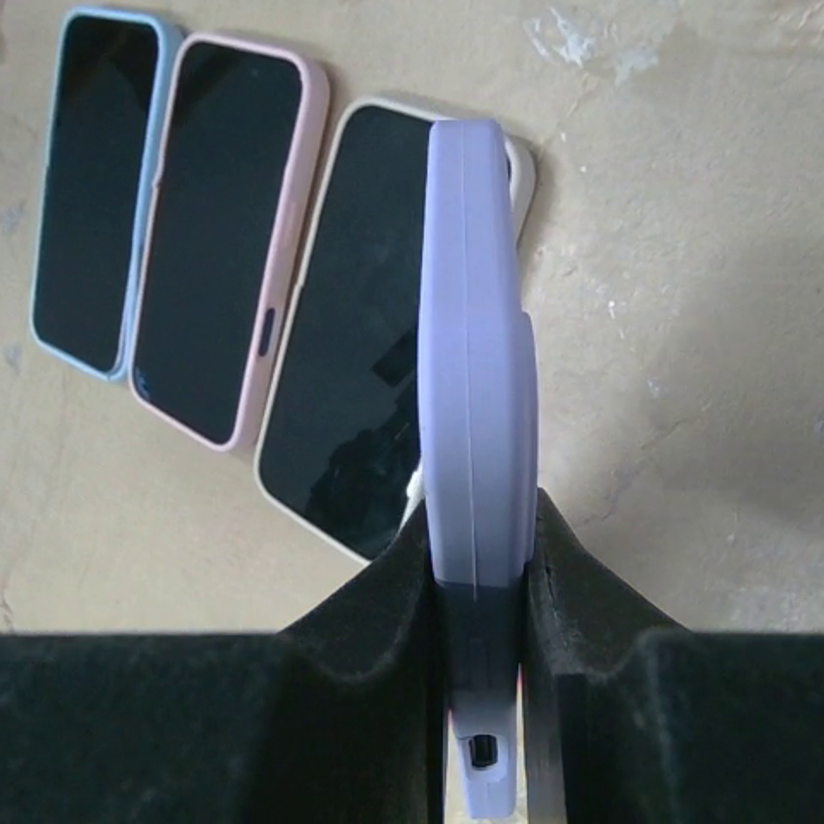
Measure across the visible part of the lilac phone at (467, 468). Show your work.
Physical size ~ 1.3 cm
Edge pixels: (422, 469), (537, 467)
Size in the image = sqrt((537 - 422)**2 + (469 - 467)**2) = 115 px
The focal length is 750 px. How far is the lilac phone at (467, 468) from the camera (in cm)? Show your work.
Distance from the camera = focal length * physical size / size in the image = 750 * 1.3 / 115 = 8.5 cm
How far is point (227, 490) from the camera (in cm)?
31.1
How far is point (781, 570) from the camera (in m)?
0.203
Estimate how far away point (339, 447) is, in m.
0.263
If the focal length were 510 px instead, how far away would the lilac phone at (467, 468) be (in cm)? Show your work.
Distance from the camera = focal length * physical size / size in the image = 510 * 1.3 / 115 = 5.8 cm
